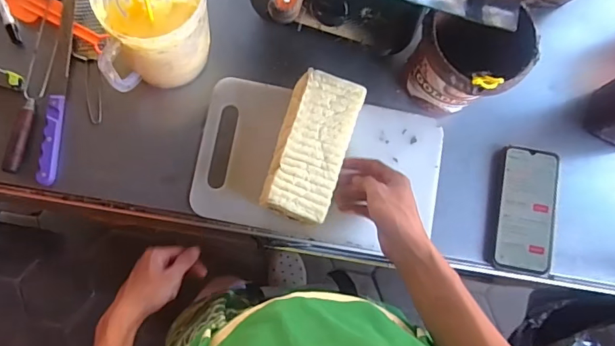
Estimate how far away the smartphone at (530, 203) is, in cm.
61.4
